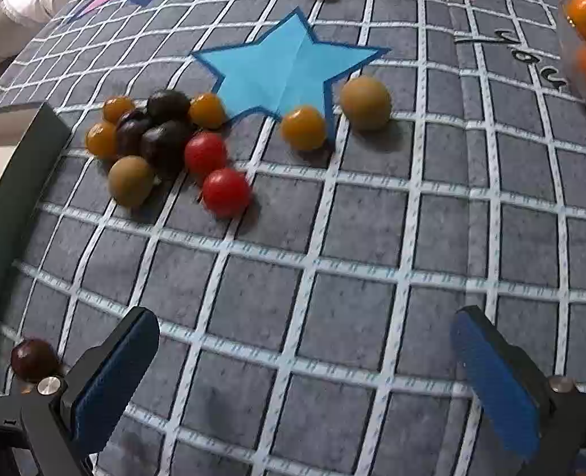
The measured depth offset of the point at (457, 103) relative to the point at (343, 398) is 4.2cm.
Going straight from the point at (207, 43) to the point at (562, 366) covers 28.7cm.
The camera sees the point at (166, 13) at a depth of 25.5cm.
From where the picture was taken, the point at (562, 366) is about 10.8cm away.
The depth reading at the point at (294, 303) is 14.0cm.
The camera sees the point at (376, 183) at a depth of 15.4cm.
